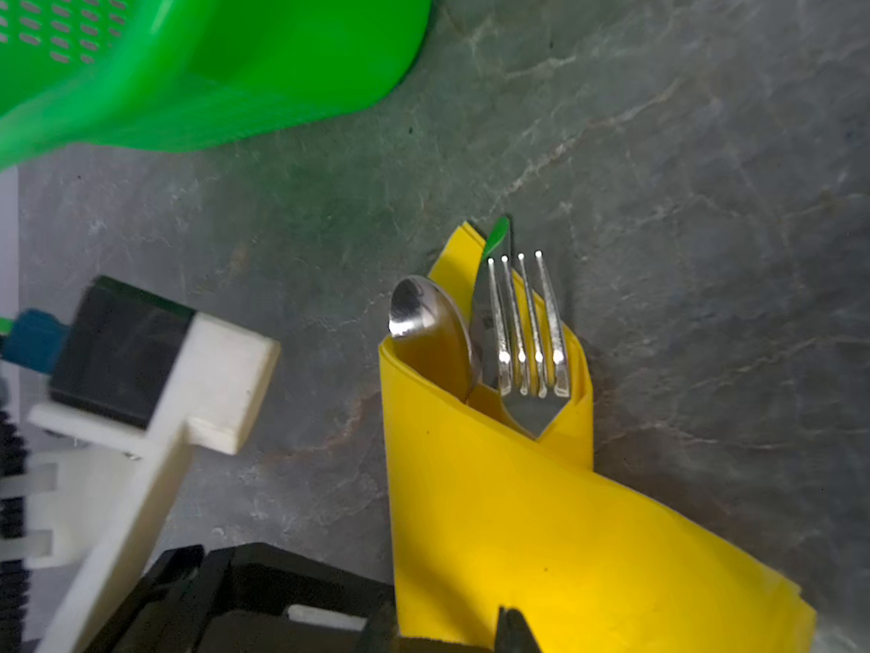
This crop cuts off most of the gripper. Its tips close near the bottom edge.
The spoon is located 3.5 in from the end effector's fingertips.
Getting the fingertips onto the green basket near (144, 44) requires moving 2.5 in left, 3.8 in up and 2.4 in forward.
Moving straight along its axis, the tool tip reaches the level of the fork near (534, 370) after 2.9 in.
In the end effector frame, the vertical misalignment between the approach axis and the fork is 0.6 in up.
